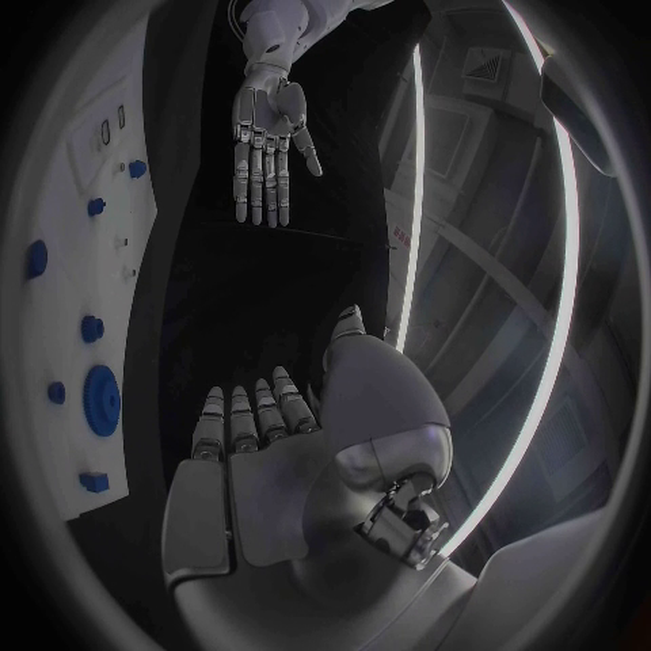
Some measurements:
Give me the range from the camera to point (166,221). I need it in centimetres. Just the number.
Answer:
30.4
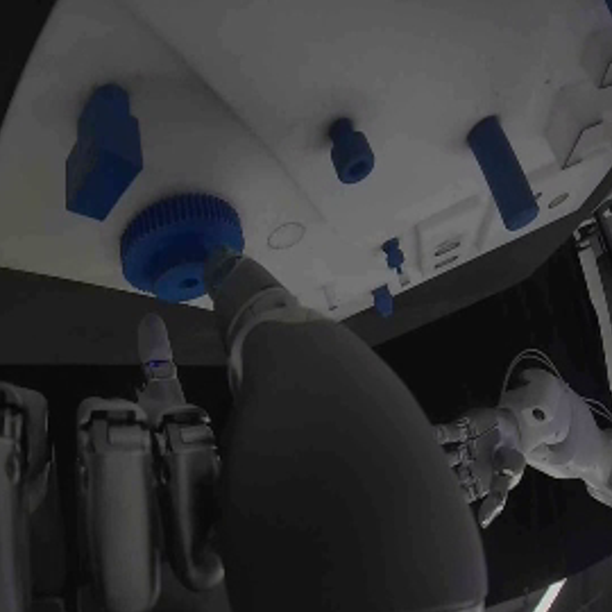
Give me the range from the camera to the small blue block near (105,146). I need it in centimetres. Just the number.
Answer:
5.9
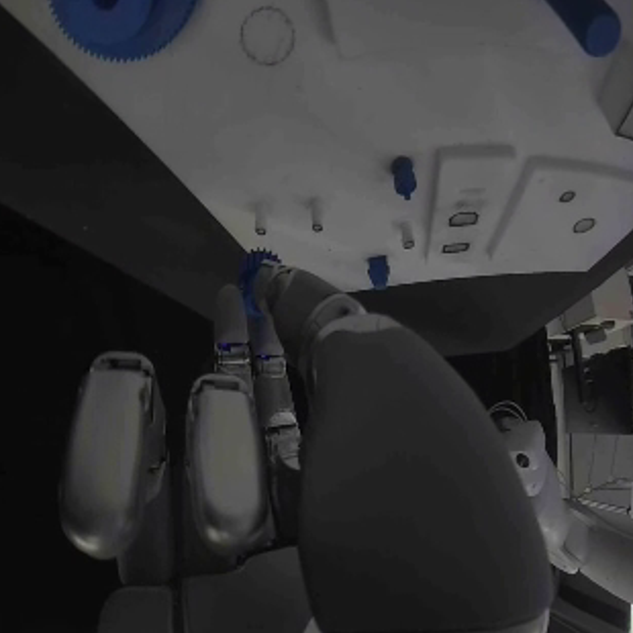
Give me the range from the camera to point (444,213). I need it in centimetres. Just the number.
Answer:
19.4
